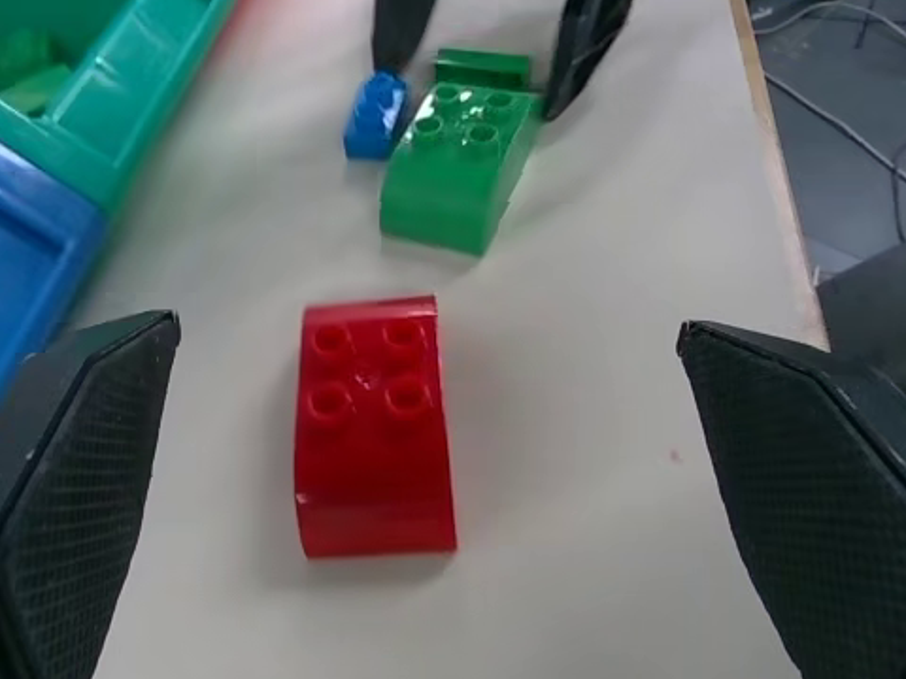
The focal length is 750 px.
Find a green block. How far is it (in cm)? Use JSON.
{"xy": [459, 159], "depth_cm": 20.8}
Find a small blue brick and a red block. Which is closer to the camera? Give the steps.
Small blue brick: at (374, 123), depth ≈ 23.8 cm
Red block: at (370, 442), depth ≈ 15.1 cm
Comparison: 15.1 < 23.8
Answer: red block
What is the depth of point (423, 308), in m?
0.173
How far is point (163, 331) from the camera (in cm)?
9.8
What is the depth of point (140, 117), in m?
0.218
